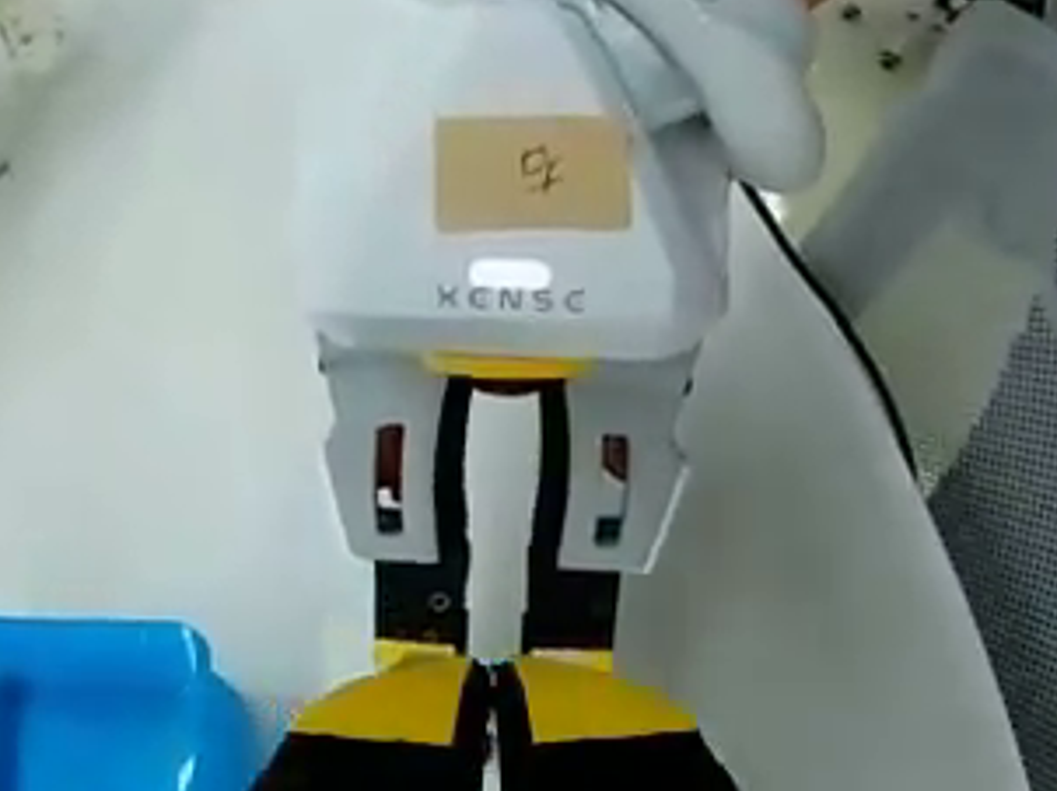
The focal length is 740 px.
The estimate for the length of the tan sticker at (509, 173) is twenty-five millimetres.
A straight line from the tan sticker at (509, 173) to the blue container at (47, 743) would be two hundred fifty-one millimetres long.
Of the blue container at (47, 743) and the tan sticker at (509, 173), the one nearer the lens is the tan sticker.
